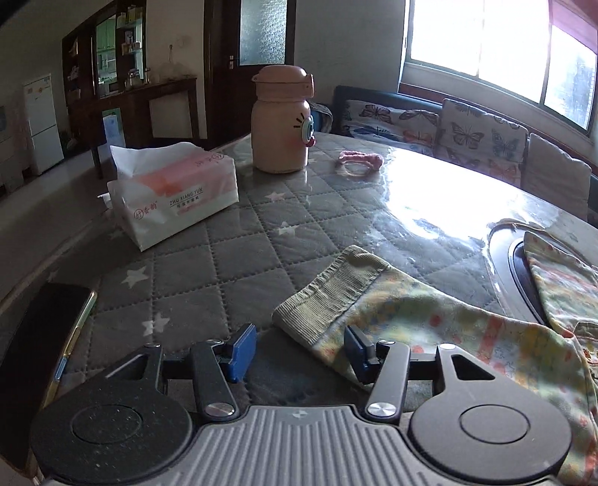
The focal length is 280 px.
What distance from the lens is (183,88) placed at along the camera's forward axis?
6.446 ft

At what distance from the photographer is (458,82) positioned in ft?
5.62

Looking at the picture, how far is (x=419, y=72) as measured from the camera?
5.917 feet

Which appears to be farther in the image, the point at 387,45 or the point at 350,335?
the point at 387,45

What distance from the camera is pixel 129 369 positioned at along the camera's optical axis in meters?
0.07

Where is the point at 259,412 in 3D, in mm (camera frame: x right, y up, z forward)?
(-9, -34, 57)

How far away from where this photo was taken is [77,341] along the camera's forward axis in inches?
5.93

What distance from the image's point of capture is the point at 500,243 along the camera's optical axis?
0.914 feet

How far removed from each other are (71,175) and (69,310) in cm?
340.0

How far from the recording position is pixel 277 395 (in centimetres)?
14.2

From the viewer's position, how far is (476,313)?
178 mm

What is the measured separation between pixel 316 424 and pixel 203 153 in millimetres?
279

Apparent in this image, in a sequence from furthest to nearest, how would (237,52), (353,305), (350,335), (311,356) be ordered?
(237,52)
(353,305)
(311,356)
(350,335)

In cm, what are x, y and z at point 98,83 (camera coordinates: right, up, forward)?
(-301.8, 266.6, 262.7)

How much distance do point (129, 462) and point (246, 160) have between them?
0.43 metres

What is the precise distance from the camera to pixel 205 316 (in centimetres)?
18.3

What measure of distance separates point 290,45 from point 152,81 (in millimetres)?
1508

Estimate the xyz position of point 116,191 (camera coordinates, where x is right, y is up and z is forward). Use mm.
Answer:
(-169, 65, 208)

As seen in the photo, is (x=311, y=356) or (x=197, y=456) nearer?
(x=197, y=456)

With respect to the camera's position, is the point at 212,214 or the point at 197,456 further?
the point at 212,214

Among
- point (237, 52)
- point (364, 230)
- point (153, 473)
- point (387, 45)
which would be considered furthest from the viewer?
point (237, 52)

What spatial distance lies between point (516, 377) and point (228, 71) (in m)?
2.81

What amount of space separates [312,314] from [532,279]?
0.26 meters
